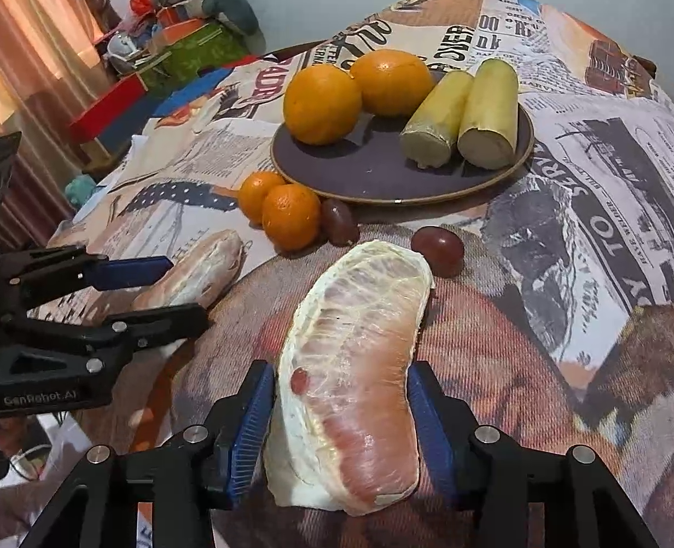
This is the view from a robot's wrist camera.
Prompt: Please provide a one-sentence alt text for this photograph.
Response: Black gripper jaws surround a large citrus segment on a newspaper-print cloth, with assorted fruit and a dark plate behind it.

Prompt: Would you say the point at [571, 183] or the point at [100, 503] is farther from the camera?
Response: point at [571, 183]

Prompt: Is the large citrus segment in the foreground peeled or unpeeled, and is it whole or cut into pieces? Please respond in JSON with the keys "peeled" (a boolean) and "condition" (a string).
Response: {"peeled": true, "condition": "whole"}

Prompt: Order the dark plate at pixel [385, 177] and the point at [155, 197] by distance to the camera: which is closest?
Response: dark plate at pixel [385, 177]

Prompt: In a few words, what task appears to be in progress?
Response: Grasping a citrus segment with a gripper.

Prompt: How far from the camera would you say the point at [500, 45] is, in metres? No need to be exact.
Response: 0.35

